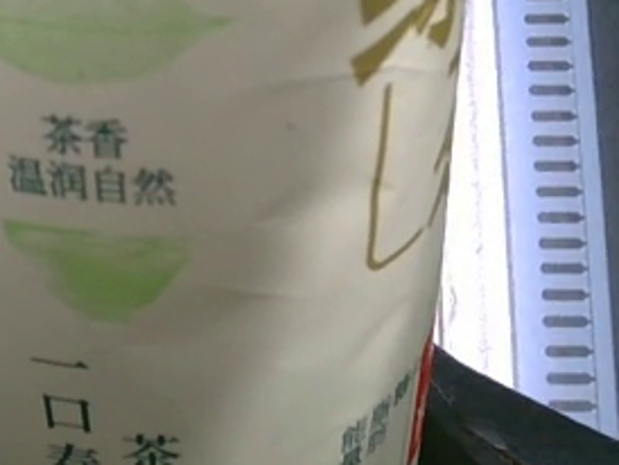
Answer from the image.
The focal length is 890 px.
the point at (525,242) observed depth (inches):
15.5
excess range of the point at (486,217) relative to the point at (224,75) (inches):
13.2
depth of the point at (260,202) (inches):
2.5
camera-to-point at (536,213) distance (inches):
15.5
